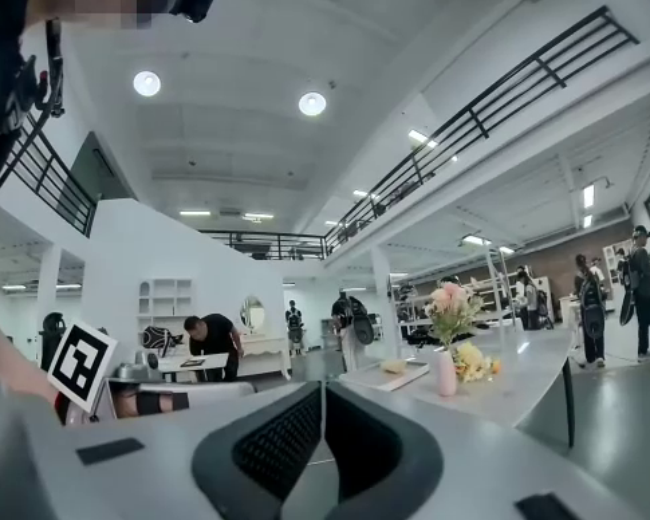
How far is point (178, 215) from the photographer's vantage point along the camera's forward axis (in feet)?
20.176

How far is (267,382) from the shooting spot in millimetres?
2852

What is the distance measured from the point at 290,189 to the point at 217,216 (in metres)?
2.816

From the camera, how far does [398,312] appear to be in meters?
3.646

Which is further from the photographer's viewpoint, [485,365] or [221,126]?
[221,126]

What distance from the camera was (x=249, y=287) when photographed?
12.082 feet

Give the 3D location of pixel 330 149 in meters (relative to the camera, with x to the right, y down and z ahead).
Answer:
(0.127, -2.791, 4.819)

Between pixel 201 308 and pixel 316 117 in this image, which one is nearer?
pixel 201 308

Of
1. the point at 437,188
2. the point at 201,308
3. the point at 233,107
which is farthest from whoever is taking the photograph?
the point at 233,107

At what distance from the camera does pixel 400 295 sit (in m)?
3.504

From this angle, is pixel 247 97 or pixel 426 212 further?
pixel 247 97

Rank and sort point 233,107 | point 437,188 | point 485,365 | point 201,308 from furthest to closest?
1. point 233,107
2. point 201,308
3. point 437,188
4. point 485,365

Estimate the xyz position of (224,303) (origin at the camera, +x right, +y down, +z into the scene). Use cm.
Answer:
(-176.7, 74.1, 328.8)

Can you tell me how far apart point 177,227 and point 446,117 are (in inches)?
201.39

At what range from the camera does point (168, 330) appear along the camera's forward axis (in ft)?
8.410

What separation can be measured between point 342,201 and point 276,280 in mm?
3205

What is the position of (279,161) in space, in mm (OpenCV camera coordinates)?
(-1207, -2635, 5115)

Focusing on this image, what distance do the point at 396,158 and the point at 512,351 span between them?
4.847m

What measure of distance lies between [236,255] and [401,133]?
13.940 feet

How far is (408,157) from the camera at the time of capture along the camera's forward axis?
3298mm

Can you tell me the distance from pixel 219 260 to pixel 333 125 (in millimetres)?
3749

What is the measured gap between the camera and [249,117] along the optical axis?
3.897 m

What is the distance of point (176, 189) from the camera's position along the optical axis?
5.530m
